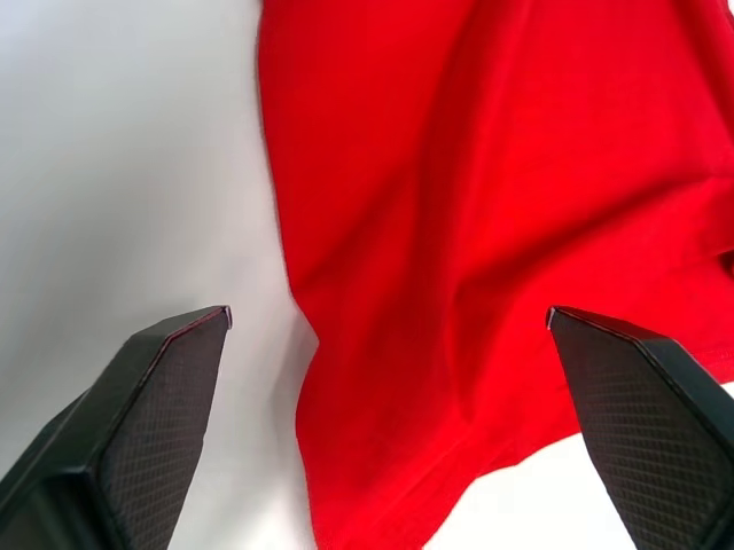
- Depth reading at the point at [478, 96] (inches)?
- 6 in
- For this image, is the camera closer to the point at [219, 377] or not, when compared with the point at [142, 533]? Answer yes or no.
- no
- Could you estimate how far the point at [327, 395] is from the camera (inches)?
- 5 in
- Distance, the point at [142, 533] to the point at [244, 376] (inches)?
- 2 in
- What's the depth to the point at [342, 386] (inches)?
- 5 in
- Which one's nearer, the point at [486, 38] or the point at [244, 376]?
- the point at [244, 376]
- Straight-line distance, the point at [342, 386] to the point at [486, 38] (inches)?
- 5 in
